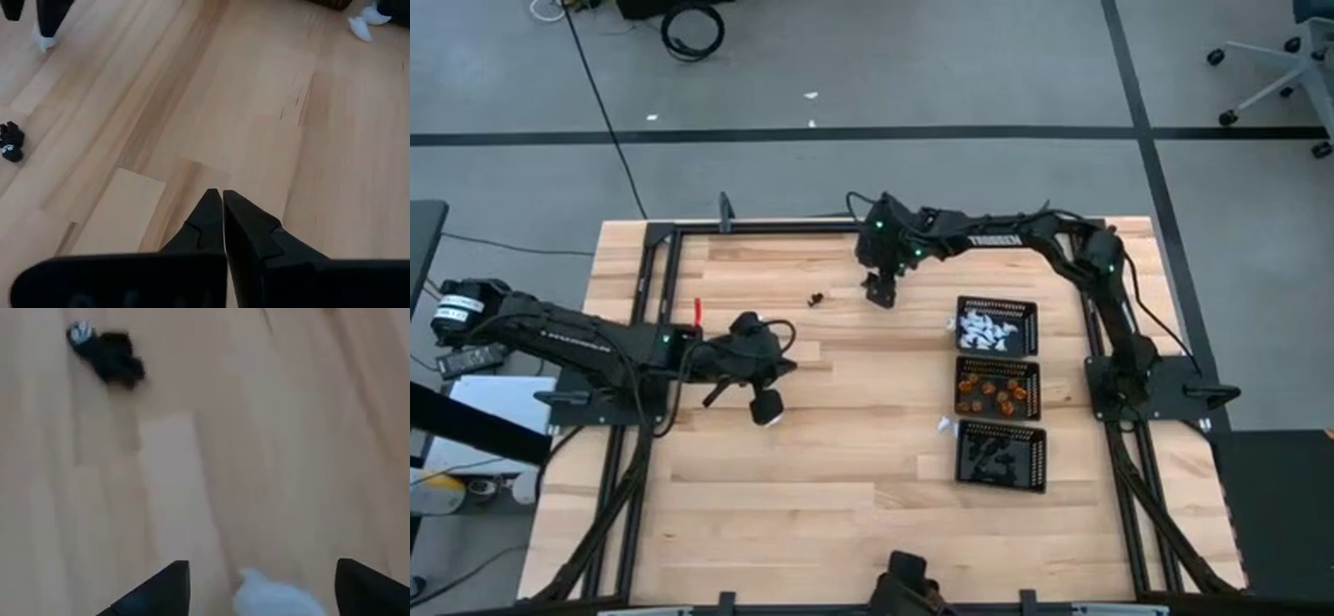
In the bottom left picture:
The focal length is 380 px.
left-right and up-down from the gripper's centerline to the white trinket near 279,611 (m; positive means right and down): (0.008, 0.020)
tool tip to the white trinket near 279,611 along axis (m): 0.011
